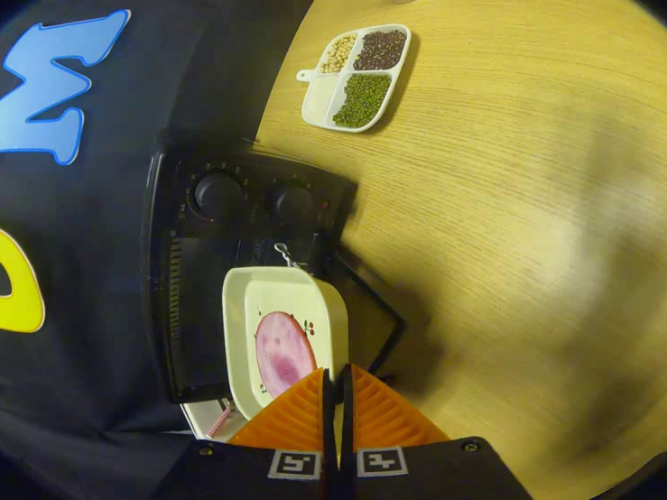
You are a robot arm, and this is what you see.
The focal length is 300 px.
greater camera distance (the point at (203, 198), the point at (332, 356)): the point at (203, 198)
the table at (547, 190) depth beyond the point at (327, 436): 7.0 centimeters
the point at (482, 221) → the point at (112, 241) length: 57.1 centimeters
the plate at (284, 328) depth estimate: 18.6 centimeters
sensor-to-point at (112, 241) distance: 42.5 centimeters
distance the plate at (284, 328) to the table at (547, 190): 20.6 centimeters
